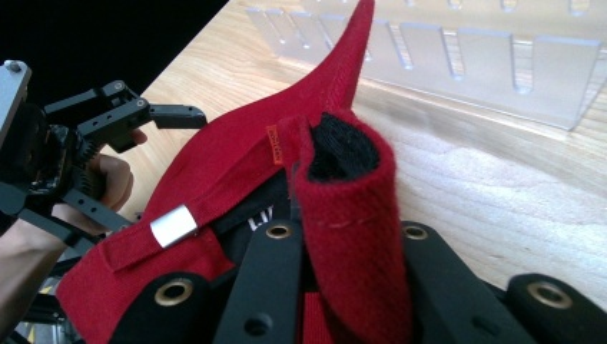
From the camera, how far is the surface at [563, 42]?
About 138 mm from the camera.
Range to the surface at [554, 201]?
Maybe 169 mm.
camera to the surface at [254, 291] distance pls
Somewhere near 59 mm.
Give me the range from the camera to the surface at [503, 103].
Around 197 mm.
